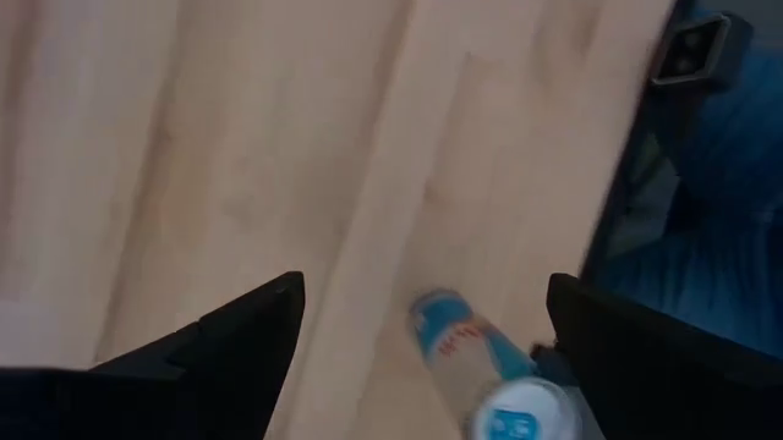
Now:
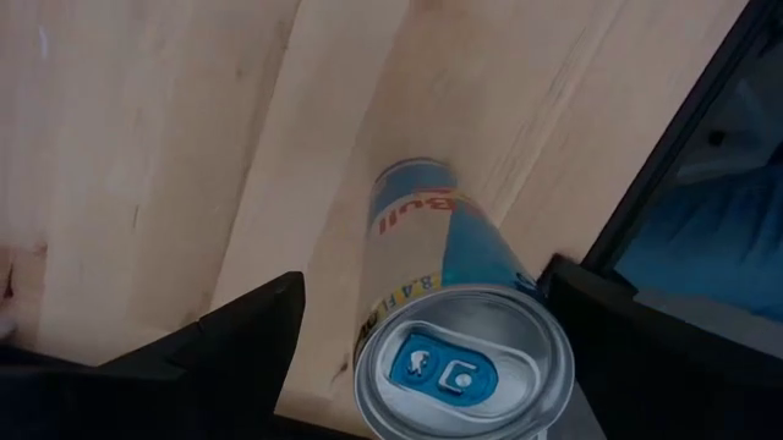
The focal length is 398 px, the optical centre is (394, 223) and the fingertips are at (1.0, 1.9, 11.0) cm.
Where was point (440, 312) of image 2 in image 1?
[504, 397]
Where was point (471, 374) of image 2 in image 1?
[527, 426]
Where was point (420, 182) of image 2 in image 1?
[450, 315]
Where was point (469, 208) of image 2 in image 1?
[493, 332]
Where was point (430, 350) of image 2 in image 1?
[502, 417]
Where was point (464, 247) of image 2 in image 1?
[505, 359]
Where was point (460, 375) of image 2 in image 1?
[521, 428]
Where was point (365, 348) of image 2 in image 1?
[469, 433]
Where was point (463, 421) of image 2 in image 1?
out of view
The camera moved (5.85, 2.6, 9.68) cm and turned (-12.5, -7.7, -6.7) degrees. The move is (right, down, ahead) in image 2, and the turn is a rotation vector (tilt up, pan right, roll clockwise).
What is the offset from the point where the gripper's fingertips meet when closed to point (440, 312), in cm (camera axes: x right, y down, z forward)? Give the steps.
Same point in image 1: (504, 397)
Lens distortion: small
Corrected for the turn = (504, 397) rotated by (12.5, 7.7, 6.7) degrees = (538, 320)
Disparity in x = 538 - 440 = 98 px
Pixels from centre = 538 - 394 = 144 px
Depth = (focal length * move right - pixels from centre * move ahead) / disparity = (398 * 5.85 - 144 * 9.68) / 98 = (2328.3 - 1393.92) / 98 = 934.38 / 98 = 9.5 cm
Right of the camera = (x - centre x) * depth / focal length = (440 - 394) * 9.5 / 398 = 1.1 cm
Down from the camera = (y - centre y) * depth / focal length = (312 - 223) * 9.5 / 398 = 2.1 cm
From the fingertips = (right, down, depth) - fingertips = (1.1, 2.1, 9.5) - (1.0, 1.9, 11.0) = (0.1, 0.2, -1.5) cm
Between the fingers? yes
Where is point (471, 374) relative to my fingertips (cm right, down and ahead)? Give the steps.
Same point in image 1: (527, 426)
Lens distortion: small
Corrected for the turn = (527, 426) rotated by (12.5, 7.7, 6.7) degrees = (556, 349)
Disparity in x = 556 - 471 = 85 px
Pixels from centre = 556 - 394 = 162 px
Depth = (focal length * move right - pixels from centre * move ahead) / disparity = (398 * 5.85 - 162 * 9.68) / 85 = (2328.3 - 1568.16) / 85 = 760.14 / 85 = 8.9 cm
Right of the camera = (x - centre x) * depth / focal length = (471 - 394) * 8.9 / 398 = 1.7 cm
Down from the camera = (y - centre y) * depth / focal length = (374 - 223) * 8.9 / 398 = 3.4 cm
From the fingertips = (right, down, depth) - fingertips = (1.7, 3.4, 8.9) - (1.0, 1.9, 11.0) = (0.7, 1.5, -2.1) cm
Between the fingers? yes
